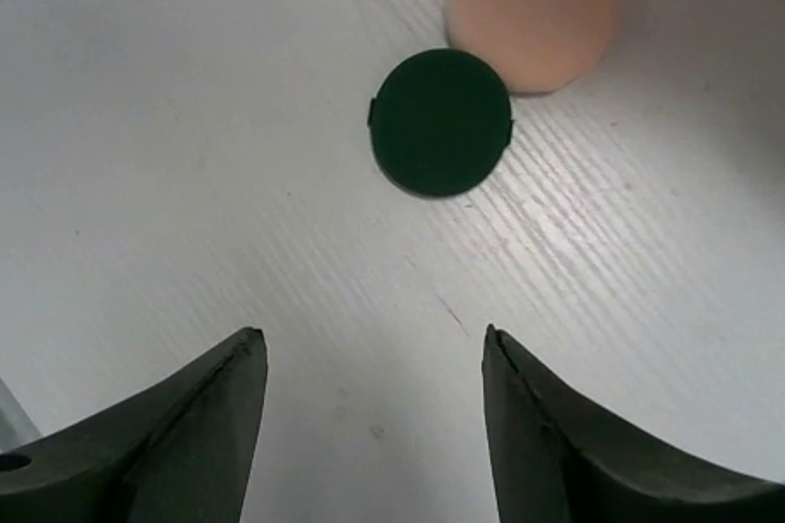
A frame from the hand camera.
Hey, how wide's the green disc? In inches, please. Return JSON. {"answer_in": 2.0}
